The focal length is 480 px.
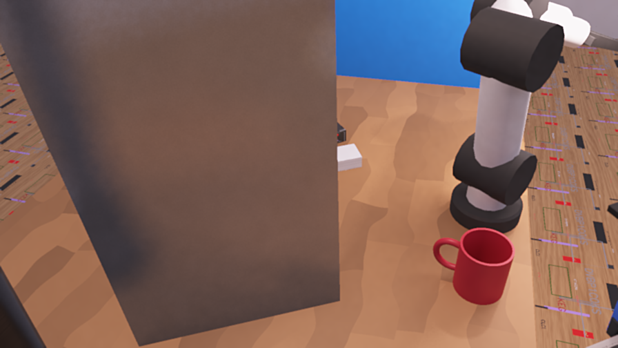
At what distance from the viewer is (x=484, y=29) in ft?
2.027

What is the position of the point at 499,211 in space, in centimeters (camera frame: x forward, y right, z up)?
(78.7, 31.1, -6.1)

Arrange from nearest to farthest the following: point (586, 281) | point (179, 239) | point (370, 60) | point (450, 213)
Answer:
point (179, 239) → point (450, 213) → point (370, 60) → point (586, 281)

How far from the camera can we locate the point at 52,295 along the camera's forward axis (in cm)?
73.9

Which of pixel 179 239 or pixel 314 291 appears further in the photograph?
pixel 314 291

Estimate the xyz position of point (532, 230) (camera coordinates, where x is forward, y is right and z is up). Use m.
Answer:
(1.663, 0.771, -0.197)

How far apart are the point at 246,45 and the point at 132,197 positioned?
0.678ft

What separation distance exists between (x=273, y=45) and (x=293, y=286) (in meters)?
0.344

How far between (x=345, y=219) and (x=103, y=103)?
491 mm

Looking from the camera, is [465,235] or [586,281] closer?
[465,235]

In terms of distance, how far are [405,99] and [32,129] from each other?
2016 mm

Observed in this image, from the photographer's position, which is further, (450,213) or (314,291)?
(450,213)

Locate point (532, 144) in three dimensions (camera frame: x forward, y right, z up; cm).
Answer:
(207.1, 96.0, 12.6)

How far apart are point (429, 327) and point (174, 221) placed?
372 mm

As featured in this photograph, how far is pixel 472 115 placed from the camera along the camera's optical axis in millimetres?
1094

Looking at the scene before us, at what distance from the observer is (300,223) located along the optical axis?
1.950 feet

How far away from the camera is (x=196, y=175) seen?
51.8 cm

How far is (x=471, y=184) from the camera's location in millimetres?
777

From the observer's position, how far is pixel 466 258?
2.149 feet

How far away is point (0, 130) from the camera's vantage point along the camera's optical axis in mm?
2391

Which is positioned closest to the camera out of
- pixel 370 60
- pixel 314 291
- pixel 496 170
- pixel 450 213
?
pixel 314 291

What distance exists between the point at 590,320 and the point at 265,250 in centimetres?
119.0

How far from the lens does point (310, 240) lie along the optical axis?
0.616 meters
